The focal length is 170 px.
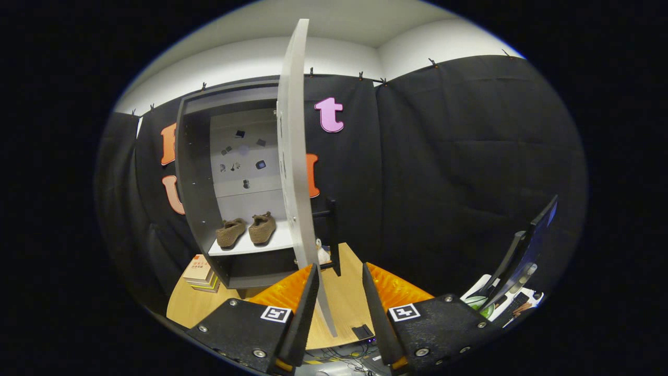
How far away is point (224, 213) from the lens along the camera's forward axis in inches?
26.35

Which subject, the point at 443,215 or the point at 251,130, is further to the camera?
the point at 443,215

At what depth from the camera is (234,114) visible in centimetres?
59.4

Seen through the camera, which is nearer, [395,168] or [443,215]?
[443,215]

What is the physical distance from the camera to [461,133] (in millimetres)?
622

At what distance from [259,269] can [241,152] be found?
60.1 cm

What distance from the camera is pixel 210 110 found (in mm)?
403

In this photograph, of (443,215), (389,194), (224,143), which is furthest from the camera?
(389,194)

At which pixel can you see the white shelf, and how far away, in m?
(250, 245), 0.514 m

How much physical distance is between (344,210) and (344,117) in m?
0.708

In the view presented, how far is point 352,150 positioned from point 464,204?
76.4 cm

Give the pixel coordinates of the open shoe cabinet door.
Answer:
(292,157)

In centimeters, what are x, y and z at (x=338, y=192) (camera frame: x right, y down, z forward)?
(0.1, -1.8, 111.6)

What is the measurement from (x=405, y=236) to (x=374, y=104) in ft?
3.480

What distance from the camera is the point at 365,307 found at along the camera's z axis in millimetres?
515

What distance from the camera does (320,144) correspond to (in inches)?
39.99

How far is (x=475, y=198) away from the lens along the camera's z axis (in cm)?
61.4

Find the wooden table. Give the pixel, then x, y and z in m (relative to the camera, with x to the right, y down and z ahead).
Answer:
(347, 297), at (0.035, 0.485, 0.586)

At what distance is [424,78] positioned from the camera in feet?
2.251

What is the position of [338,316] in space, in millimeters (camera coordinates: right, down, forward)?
(-2, 515, 476)
